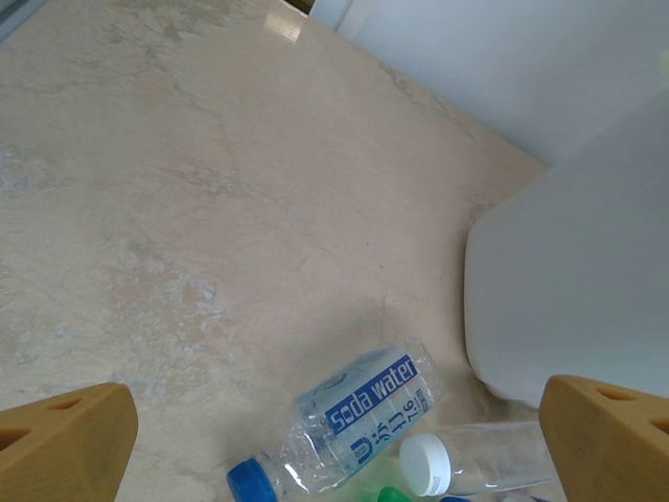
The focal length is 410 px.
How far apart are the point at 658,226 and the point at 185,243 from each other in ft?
1.03

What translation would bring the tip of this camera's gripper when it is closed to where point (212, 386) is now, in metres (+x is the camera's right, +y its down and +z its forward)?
(-0.084, 0.063, 0.193)

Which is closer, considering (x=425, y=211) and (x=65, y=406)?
(x=65, y=406)

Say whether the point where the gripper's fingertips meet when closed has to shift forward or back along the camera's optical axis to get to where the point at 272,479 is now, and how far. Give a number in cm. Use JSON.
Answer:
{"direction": "forward", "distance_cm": 15.0}

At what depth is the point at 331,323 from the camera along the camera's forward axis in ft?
1.12

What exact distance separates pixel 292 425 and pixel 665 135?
294 mm

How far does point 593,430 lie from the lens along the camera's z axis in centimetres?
7.5

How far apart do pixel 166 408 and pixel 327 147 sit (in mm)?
270

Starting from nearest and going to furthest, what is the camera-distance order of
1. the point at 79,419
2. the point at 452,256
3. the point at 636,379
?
the point at 79,419 → the point at 636,379 → the point at 452,256

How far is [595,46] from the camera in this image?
437 millimetres

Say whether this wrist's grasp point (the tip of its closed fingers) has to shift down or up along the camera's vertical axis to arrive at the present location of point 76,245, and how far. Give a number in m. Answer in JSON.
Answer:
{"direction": "up", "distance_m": 0.036}

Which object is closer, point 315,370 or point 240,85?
point 315,370

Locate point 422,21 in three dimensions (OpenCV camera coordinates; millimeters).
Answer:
(107, -261, 466)

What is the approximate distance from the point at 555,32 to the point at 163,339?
49.1 cm

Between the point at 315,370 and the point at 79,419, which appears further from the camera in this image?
the point at 315,370

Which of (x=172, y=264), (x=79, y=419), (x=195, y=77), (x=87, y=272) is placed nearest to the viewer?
(x=79, y=419)

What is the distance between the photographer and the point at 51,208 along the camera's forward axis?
11.13 inches

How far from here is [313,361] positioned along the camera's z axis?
0.32 meters

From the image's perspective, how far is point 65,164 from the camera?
0.974ft

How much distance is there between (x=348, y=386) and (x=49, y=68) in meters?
0.33

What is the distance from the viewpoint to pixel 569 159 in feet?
1.09

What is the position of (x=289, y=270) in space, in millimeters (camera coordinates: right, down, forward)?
(-35, 18, 343)

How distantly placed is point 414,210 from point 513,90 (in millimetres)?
225

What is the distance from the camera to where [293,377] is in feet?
1.02

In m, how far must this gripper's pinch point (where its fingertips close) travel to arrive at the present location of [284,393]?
0.23

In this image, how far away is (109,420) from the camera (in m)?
0.09

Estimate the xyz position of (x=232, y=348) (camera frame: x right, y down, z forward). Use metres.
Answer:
(-0.072, 0.074, 0.301)
